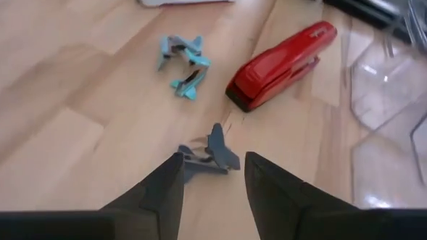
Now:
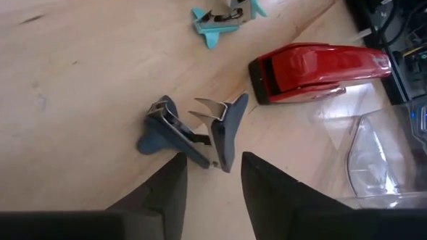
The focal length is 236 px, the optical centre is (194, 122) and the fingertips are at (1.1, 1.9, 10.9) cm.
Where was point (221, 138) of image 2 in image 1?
[214, 156]
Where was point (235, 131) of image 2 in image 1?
[223, 147]
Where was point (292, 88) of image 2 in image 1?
[259, 92]
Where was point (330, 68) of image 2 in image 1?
[279, 63]
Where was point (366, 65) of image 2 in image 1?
[309, 43]
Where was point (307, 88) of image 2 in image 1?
[268, 86]
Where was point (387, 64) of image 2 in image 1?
[328, 28]
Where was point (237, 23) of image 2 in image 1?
[202, 73]
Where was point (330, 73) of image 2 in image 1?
[281, 66]
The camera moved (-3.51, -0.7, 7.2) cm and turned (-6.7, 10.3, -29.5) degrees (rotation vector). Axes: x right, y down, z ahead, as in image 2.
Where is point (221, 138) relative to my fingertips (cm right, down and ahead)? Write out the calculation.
In image 1: (214, 156)
Lens distortion: small
Without the rotation = (214, 156) rotated by (6.7, -10.3, 29.5) degrees = (161, 124)
Parallax in x = 161 − 221 = -60 px
Pixels from centre = 161 − 194 = -33 px
Depth = (focal length × move right − pixels from centre × move ahead) ÷ parallax = (236 × (-3.51) − (-33) × 7.2) ÷ (-60) = (-828.36 − (-237.6)) ÷ (-60) = -590.76 ÷ (-60) = 9.8 cm
Right of the camera = (x − centre x) × depth ÷ focal length = (221 − 194) × 9.8 ÷ 236 = 1.1 cm
Down from the camera = (y − centre y) × depth ÷ focal length = (138 − 122) × 9.8 ÷ 236 = 0.7 cm
Offset = (right, down, depth) − fingertips = (1.1, 0.7, 9.8) − (1.1, 1.9, 10.9) = (0.0, -1.2, -1.1) cm
If I closed now, would that point be between the fingertips? maybe
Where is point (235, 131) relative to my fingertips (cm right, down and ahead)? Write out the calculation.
In image 1: (223, 147)
Lens distortion: small
Without the rotation = (223, 147) rotated by (6.7, -10.3, 29.5) degrees = (173, 121)
Parallax in x = 173 − 235 = -62 px
Pixels from centre = 173 − 194 = -21 px
Depth = (focal length × move right − pixels from centre × move ahead) ÷ parallax = (236 × (-3.51) − (-21) × 7.2) ÷ (-62) = (-828.36 − (-151.2)) ÷ (-62) = -677.16 ÷ (-62) = 10.9 cm
Right of the camera = (x − centre x) × depth ÷ focal length = (235 − 194) × 10.9 ÷ 236 = 1.9 cm
Down from the camera = (y − centre y) × depth ÷ focal length = (131 − 122) × 10.9 ÷ 236 = 0.4 cm
Offset = (right, down, depth) − fingertips = (1.9, 0.4, 10.9) − (1.1, 1.9, 10.9) = (0.8, -1.5, 0.0) cm
If I closed now, would that point be between the fingertips? maybe
